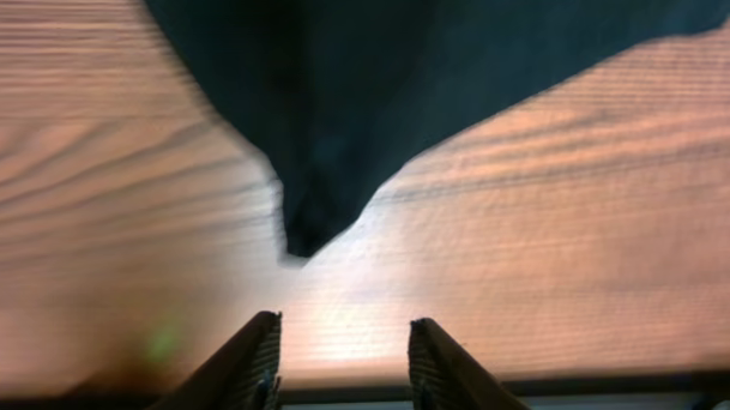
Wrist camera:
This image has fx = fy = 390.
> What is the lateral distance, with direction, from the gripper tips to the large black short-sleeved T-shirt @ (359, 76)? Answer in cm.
Right: 0.5 centimeters.
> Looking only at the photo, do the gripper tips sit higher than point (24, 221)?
No.
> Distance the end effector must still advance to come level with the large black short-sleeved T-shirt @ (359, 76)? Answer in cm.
Approx. 9.4 centimeters.
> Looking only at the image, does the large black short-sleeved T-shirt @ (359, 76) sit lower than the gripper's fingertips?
No.
